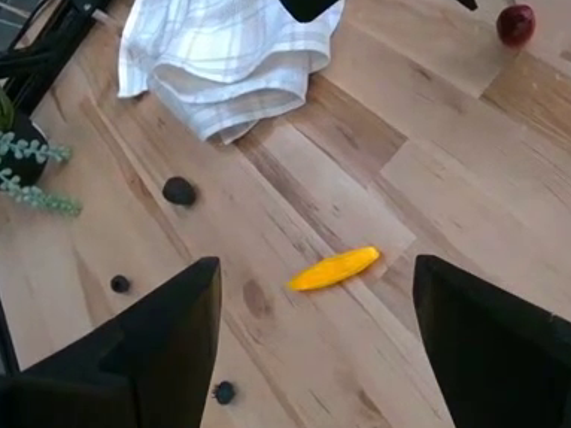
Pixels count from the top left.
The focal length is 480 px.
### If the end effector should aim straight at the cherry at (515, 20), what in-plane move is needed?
12.7 cm to the right, 5.1 cm up

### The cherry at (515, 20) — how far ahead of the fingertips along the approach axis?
about 20.2 cm

